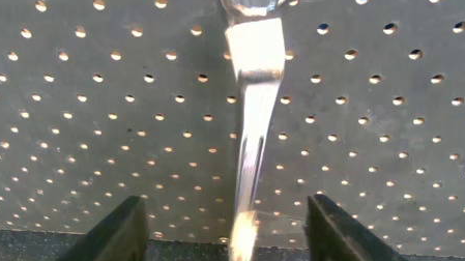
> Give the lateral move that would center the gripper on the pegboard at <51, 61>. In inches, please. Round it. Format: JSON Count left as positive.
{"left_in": 3}
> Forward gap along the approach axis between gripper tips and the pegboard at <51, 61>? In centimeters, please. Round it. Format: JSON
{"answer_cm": 7}
